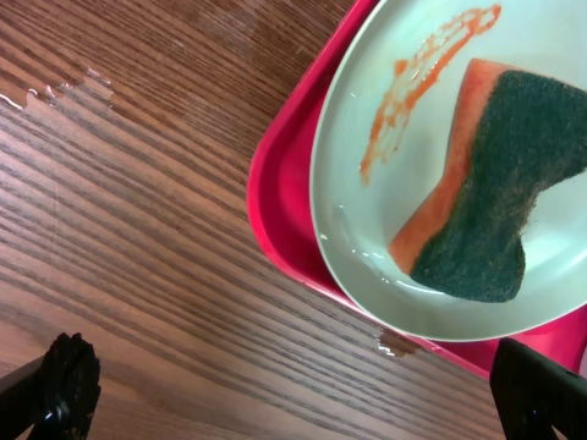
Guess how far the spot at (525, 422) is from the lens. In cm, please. approx. 8.2cm
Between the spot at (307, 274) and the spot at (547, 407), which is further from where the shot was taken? the spot at (307, 274)
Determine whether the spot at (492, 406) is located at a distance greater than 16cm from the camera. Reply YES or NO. YES
